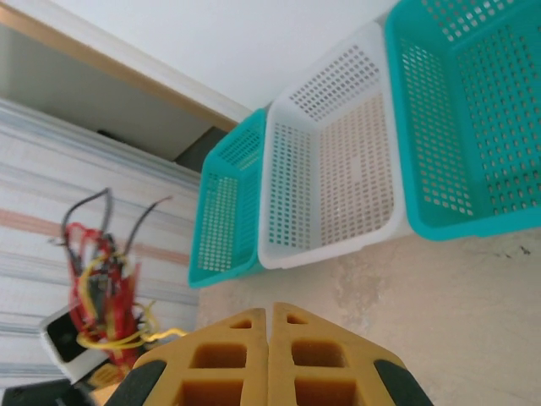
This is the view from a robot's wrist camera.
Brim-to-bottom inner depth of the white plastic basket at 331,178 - 0.098 m
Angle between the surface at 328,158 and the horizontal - 0°
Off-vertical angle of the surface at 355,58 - 15°
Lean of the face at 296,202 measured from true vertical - 15°
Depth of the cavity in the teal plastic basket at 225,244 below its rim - 0.101 m
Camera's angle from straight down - 57°
